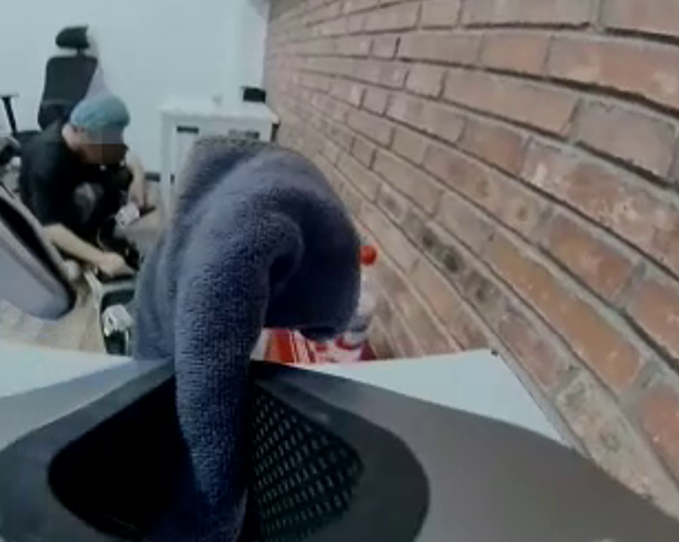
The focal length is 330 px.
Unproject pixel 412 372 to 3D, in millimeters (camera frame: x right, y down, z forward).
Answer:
(80, 108, 382)

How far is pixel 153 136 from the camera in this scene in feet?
6.459

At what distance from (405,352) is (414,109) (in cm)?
42.5

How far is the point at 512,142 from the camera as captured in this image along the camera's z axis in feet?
1.358

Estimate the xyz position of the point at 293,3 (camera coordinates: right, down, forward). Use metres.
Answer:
(-0.124, -1.210, 1.245)

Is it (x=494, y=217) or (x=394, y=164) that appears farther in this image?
(x=394, y=164)

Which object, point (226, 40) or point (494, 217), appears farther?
point (226, 40)

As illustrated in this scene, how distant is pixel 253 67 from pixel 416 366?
2193mm

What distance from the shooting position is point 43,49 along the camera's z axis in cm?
132.4

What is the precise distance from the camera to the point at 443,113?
0.523 meters

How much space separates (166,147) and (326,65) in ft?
3.002

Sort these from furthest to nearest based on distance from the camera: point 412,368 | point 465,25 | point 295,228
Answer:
point 465,25
point 412,368
point 295,228

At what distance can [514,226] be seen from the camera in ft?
1.390

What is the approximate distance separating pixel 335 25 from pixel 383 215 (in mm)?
637

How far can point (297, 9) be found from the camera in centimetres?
117.6

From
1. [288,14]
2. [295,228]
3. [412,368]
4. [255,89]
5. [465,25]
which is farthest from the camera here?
[255,89]

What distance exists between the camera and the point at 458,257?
51.5 cm

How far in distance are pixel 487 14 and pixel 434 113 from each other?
0.574 feet

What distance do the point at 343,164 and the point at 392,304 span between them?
397mm

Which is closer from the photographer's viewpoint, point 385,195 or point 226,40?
point 385,195

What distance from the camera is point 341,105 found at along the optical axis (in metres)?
0.865

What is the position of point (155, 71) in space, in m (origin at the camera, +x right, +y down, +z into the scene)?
(-1.160, -1.334, 1.739)

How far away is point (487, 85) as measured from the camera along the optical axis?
1.419 ft
